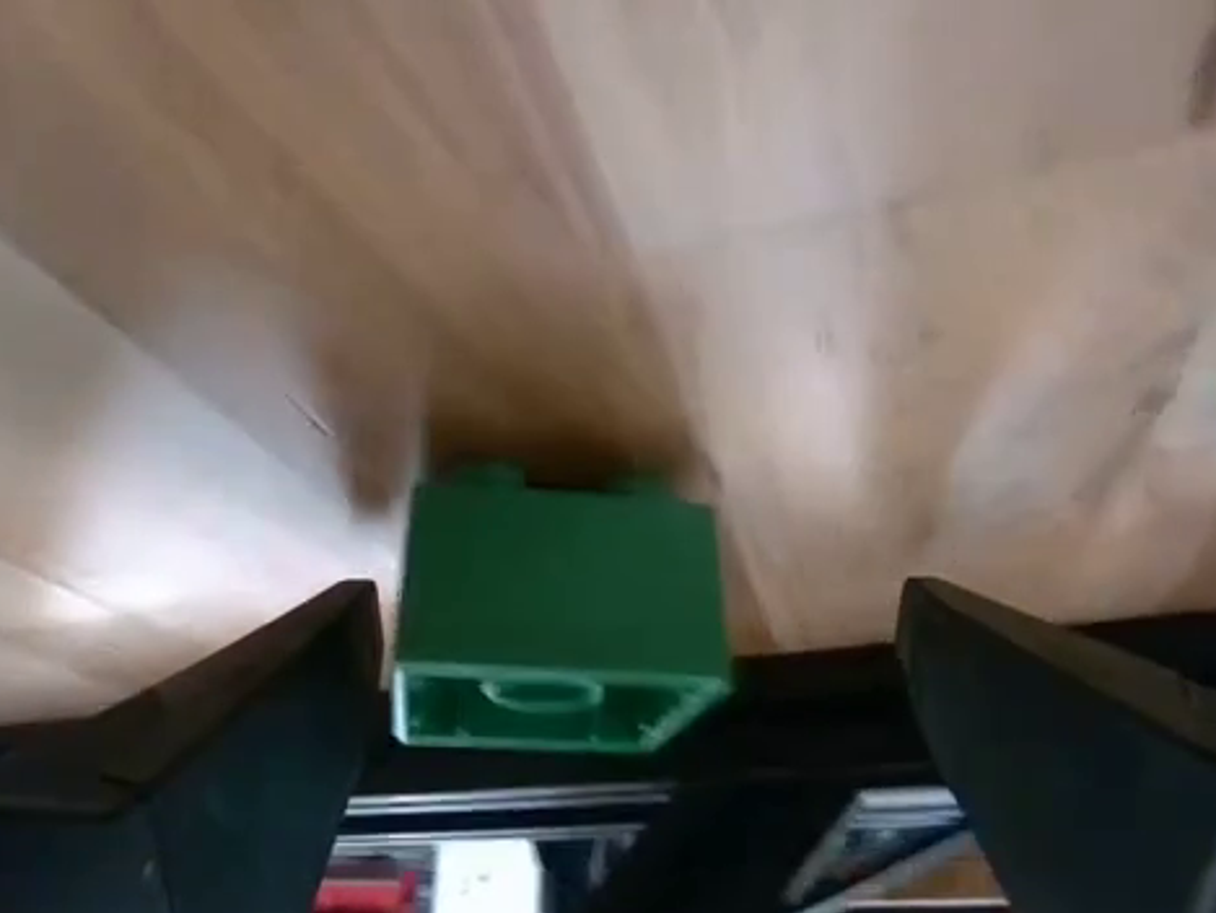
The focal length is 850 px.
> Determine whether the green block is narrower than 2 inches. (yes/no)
Yes
